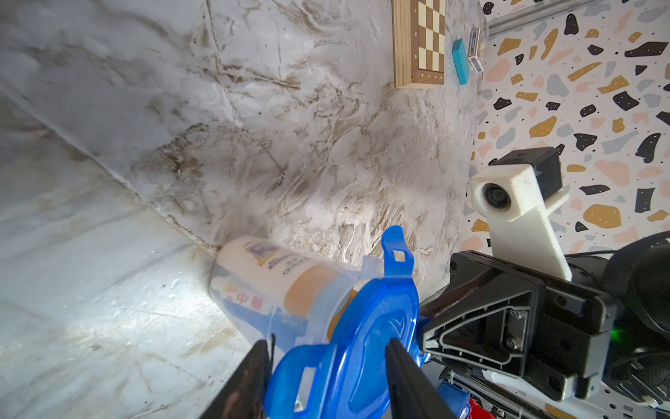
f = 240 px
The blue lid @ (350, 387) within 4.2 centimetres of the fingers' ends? Yes
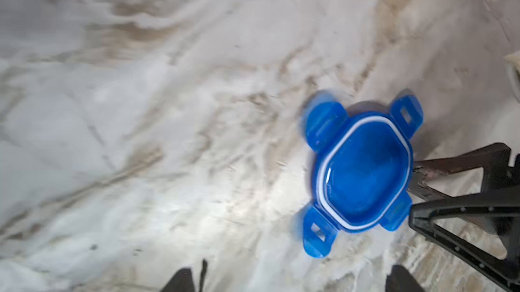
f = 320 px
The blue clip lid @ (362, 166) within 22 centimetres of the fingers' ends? Yes
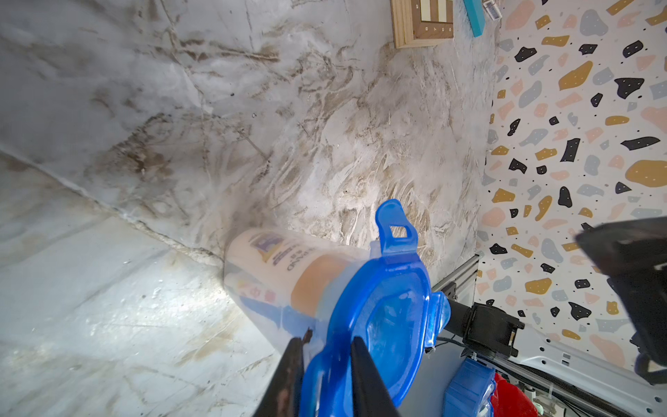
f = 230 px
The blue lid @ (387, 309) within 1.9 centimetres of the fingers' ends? No
